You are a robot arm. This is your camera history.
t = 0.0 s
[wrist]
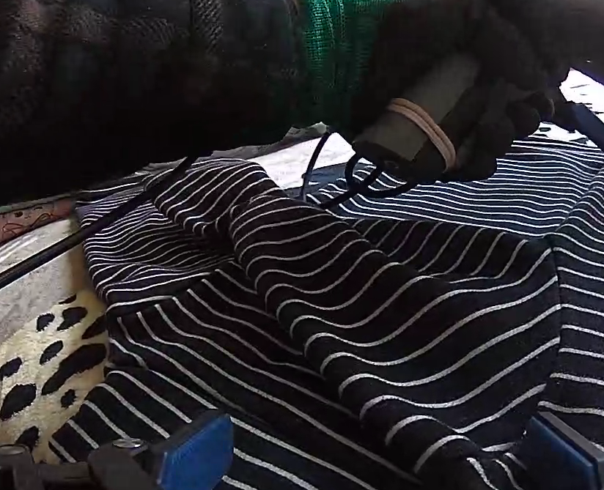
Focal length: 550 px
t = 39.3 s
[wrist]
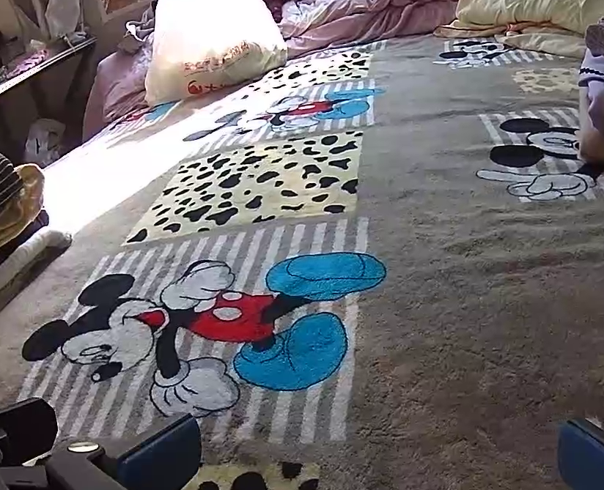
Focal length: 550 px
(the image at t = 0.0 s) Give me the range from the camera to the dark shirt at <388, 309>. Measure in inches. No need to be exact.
Maybe 8 in.
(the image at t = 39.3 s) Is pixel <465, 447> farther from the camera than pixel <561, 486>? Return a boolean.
True
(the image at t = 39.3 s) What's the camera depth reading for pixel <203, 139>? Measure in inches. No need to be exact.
39 in from the camera.
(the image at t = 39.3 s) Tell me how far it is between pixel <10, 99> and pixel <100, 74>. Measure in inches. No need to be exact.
Somewhere around 33 in.
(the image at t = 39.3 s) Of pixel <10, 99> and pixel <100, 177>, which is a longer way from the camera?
Pixel <10, 99> is further away.
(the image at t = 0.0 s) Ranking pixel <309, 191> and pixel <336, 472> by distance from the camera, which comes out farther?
Farther: pixel <309, 191>
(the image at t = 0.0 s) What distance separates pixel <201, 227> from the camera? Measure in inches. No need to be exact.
About 13 in from the camera.
